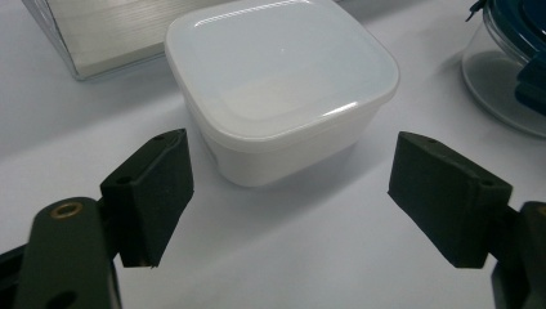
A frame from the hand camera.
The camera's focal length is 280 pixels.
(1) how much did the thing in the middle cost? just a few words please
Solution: can't tell from the photo
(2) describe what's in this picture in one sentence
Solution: a white lidded container sits on a white surface between two black gripper fingers, with part of a silvery box at the top left and part of a clear container with a dark blue lid at the top right.
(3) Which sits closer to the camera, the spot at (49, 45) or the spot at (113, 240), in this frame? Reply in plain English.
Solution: the spot at (113, 240)
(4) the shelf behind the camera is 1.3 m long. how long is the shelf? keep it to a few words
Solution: 1.3 m
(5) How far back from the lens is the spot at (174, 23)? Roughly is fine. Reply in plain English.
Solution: It's roughly 0.17 m from the lens.
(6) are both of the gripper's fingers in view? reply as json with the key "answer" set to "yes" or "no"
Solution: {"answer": "yes"}
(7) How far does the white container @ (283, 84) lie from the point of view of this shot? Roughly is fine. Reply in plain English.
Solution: The white container @ (283, 84) sits about 0.15 m away.
